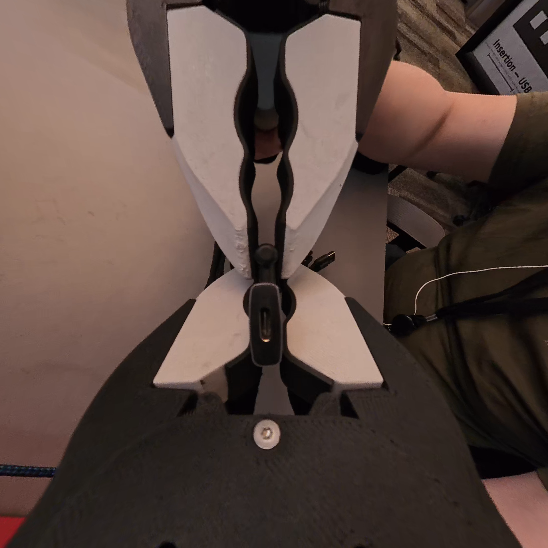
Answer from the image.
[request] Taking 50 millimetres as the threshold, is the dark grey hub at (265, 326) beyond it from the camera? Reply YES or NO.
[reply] YES
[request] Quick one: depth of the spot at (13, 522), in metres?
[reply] approx. 0.137 metres
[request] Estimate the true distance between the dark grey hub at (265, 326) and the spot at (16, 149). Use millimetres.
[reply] approx. 268 millimetres
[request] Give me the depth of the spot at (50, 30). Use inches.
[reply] approx. 8.6 inches
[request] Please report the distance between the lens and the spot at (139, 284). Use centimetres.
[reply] approx. 19.8 centimetres
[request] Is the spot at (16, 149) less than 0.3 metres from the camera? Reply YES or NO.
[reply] YES
